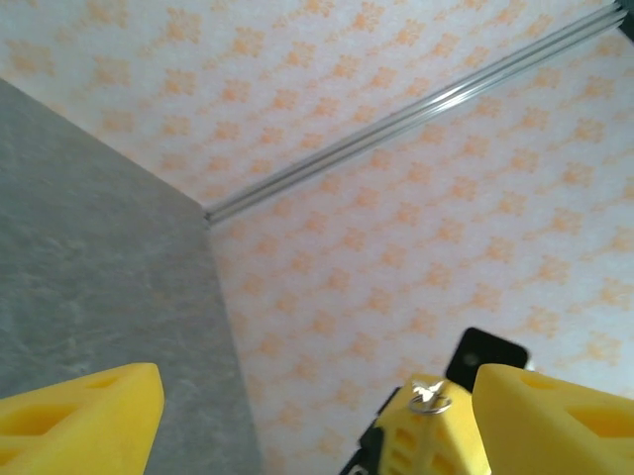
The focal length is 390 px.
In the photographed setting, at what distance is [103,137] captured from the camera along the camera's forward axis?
0.64 meters

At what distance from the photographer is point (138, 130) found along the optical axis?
0.66 meters

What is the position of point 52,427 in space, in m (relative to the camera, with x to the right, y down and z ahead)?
(-0.044, 0.032, 0.065)

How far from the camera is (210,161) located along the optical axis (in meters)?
0.79

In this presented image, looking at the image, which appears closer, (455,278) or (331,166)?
(455,278)

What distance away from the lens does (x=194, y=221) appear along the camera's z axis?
0.82 m

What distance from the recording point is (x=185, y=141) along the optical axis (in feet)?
2.36

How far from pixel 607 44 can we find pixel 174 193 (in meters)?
0.91

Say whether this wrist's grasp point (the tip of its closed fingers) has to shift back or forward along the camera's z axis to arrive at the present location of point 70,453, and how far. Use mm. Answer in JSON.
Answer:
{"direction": "back", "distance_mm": 32}

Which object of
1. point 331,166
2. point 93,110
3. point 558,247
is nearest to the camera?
point 93,110

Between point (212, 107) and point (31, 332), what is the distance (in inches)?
17.56

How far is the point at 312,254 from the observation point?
84.6 centimetres

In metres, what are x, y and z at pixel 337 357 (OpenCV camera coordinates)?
(0.049, 0.233, 0.761)

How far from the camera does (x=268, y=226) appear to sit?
90.5 centimetres

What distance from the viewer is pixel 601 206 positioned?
2.264 ft

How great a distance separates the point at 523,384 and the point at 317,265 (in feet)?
2.49

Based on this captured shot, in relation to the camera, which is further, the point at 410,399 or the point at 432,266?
the point at 432,266

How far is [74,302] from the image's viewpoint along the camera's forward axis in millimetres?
446

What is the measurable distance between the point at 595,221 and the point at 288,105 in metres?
0.59

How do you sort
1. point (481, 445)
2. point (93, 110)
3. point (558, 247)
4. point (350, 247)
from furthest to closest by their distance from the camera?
point (350, 247), point (558, 247), point (93, 110), point (481, 445)

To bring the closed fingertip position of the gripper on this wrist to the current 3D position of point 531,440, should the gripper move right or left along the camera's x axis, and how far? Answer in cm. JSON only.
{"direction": "right", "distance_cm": 3.9}

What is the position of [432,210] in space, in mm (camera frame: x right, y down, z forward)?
(244, -57, 789)

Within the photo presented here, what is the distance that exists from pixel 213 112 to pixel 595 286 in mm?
724

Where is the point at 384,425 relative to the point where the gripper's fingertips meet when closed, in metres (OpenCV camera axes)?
(0.031, 0.049, 0.079)

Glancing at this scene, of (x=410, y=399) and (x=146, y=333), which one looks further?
(x=146, y=333)

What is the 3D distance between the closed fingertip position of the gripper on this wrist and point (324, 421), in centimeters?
71.0

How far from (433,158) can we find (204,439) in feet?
2.19
